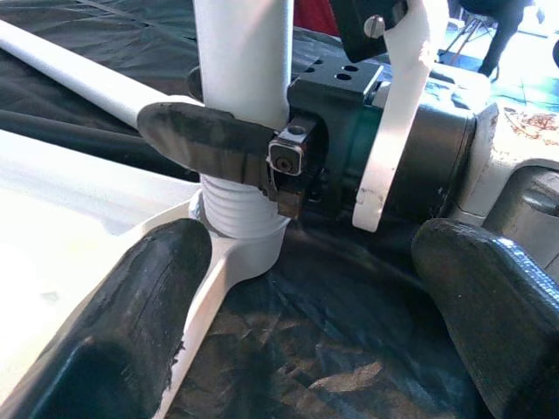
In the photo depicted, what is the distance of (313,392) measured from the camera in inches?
6.03

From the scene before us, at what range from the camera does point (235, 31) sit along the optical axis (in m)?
0.112

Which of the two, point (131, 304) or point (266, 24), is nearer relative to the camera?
point (131, 304)

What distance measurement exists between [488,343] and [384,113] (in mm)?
69

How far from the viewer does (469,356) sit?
0.075 meters

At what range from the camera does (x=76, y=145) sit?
9.78 inches

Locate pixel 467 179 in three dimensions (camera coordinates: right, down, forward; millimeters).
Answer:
(60, -9, 114)

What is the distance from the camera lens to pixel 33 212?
0.674ft

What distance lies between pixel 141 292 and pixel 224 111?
3.30 inches

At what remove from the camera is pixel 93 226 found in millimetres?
201

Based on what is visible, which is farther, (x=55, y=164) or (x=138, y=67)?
(x=138, y=67)

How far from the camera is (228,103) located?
0.128 m

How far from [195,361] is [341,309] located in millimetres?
78

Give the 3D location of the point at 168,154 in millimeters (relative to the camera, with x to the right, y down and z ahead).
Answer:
(-48, -22, 148)

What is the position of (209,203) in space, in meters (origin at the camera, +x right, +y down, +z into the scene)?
(-0.034, -0.002, 0.166)

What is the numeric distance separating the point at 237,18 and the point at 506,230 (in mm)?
108

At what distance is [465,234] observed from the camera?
3.14 inches

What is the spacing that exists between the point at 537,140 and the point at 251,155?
8.9cm

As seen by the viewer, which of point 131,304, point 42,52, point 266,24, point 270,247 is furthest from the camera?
point 42,52

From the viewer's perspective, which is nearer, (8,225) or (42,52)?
(8,225)

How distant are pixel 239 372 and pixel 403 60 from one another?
14.0 centimetres

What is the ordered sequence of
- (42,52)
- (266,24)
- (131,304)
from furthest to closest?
(42,52) > (266,24) > (131,304)

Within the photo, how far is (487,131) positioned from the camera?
109 millimetres
